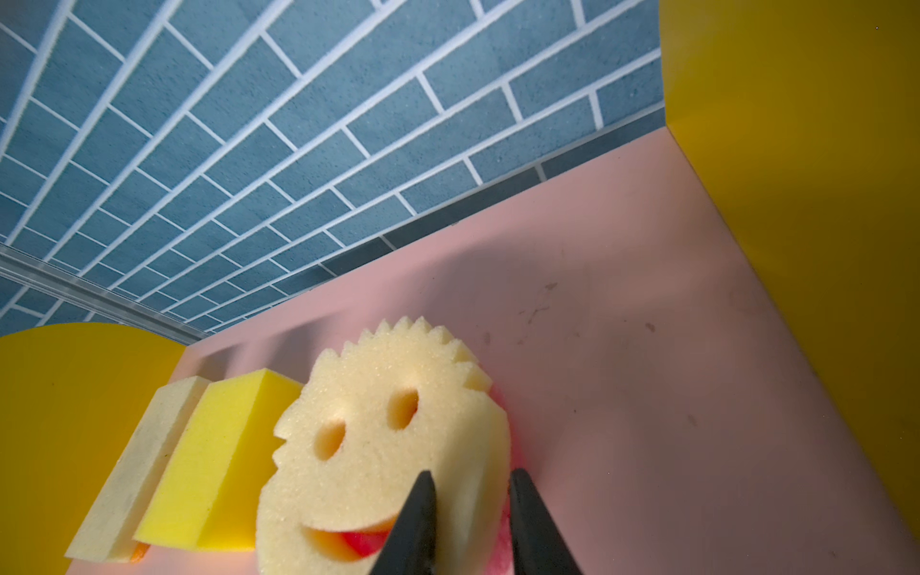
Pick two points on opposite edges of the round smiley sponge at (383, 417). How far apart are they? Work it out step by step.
Physical size ~ 7.5 cm
Edge pixels: (383, 322), (383, 531)
Size in pixels = 531 - 322 = 209 px
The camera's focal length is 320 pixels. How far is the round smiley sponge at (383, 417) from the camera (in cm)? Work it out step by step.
Distance from the camera = focal length * physical size / size in pixels = 320 * 7.5 / 209 = 11.5 cm
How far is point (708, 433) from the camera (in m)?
0.10
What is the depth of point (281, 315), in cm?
28.5
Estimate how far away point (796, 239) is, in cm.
8.7
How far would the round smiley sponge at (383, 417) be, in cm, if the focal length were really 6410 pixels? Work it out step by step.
Distance from the camera = focal length * physical size / size in pixels = 6410 * 7.5 / 209 = 230.0 cm
